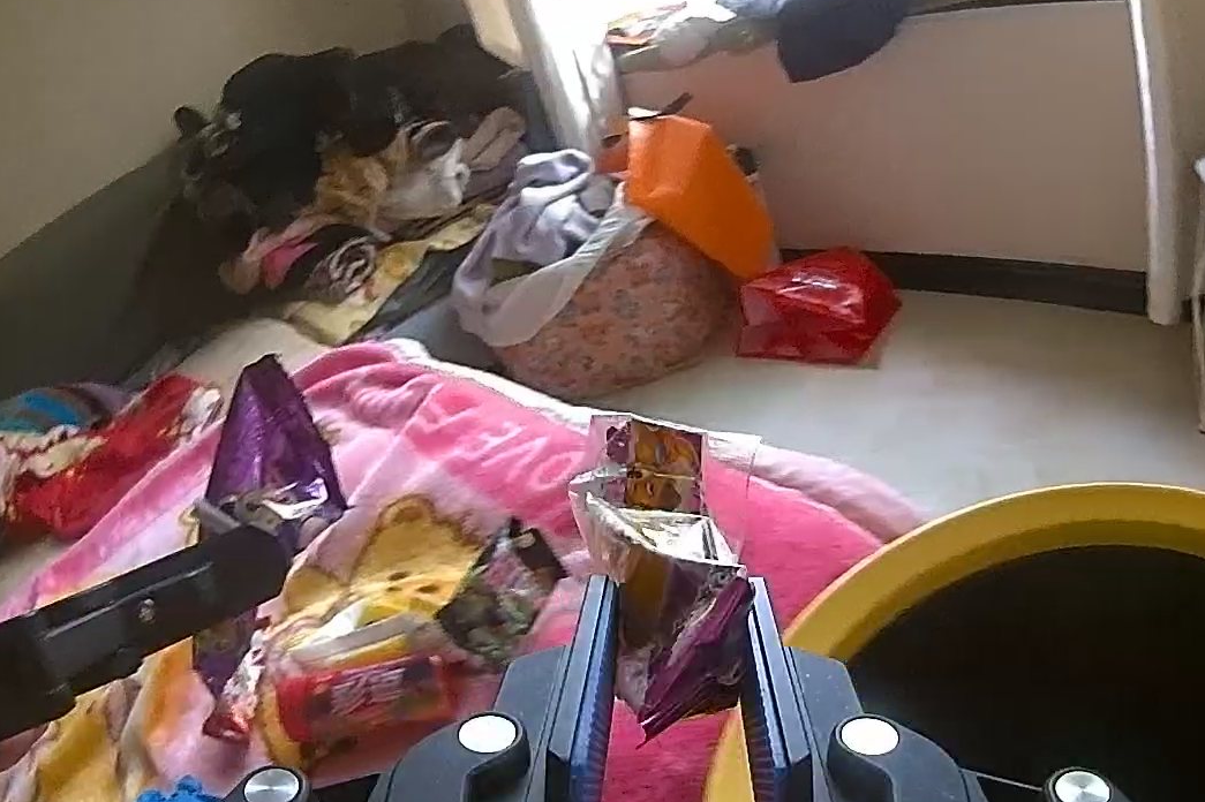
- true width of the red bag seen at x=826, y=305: 36 cm
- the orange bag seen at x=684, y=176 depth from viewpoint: 148 cm
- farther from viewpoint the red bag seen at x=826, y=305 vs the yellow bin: The red bag
